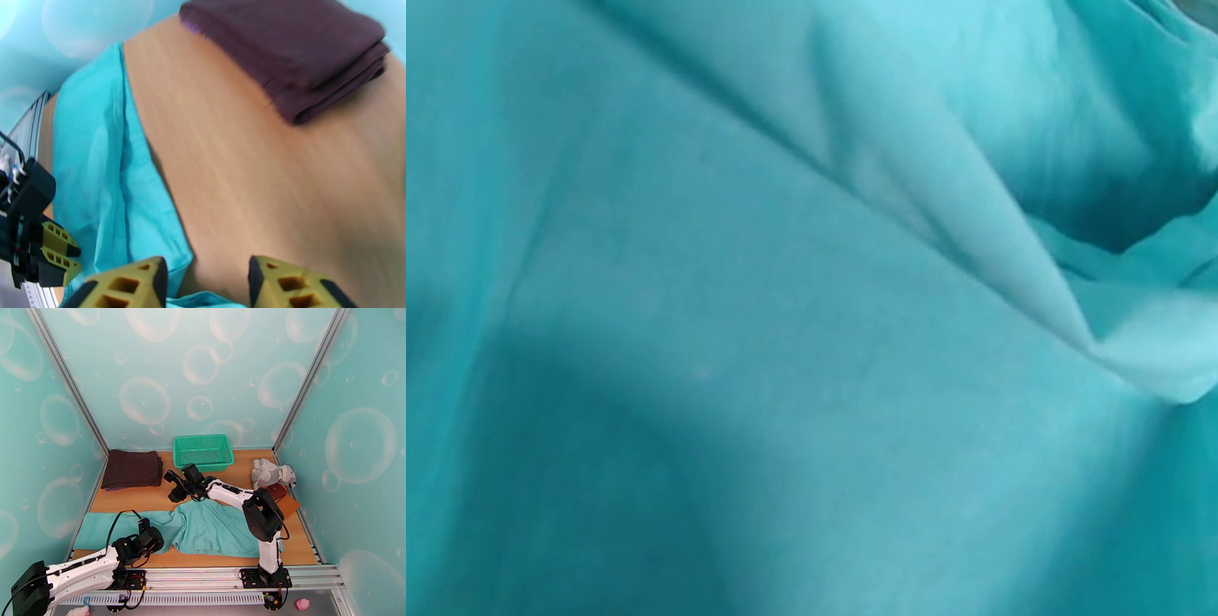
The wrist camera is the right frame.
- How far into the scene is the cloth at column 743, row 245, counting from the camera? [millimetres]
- The cloth at column 743, row 245 sits about 95 millimetres away.
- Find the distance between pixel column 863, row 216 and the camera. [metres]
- 0.105 metres.
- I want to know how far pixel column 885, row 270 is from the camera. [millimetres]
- 107 millimetres or so.
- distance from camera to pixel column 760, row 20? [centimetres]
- About 9.3 centimetres from the camera.
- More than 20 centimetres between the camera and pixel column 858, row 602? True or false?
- False
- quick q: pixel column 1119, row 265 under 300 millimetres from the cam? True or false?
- True
